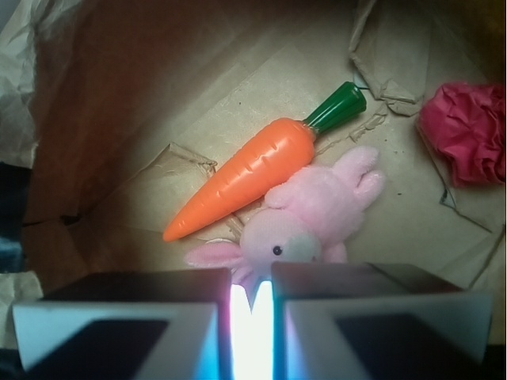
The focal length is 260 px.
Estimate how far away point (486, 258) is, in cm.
14.1
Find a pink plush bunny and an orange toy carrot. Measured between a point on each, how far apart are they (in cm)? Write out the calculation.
Pink plush bunny: pixel (314, 211), depth ~ 13.6 cm
Orange toy carrot: pixel (280, 150), depth ~ 14.7 cm
Offset in the image plane ~ 3.7 cm
Depth offset = 14.7 - 13.6 = 1.1 cm
Straight-line distance = sqrt(offset in the image plane**2 + depth offset**2) = sqrt(3.7**2 + 1.1**2) = 3.9 cm
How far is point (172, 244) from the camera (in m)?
0.18
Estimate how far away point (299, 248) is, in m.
0.13
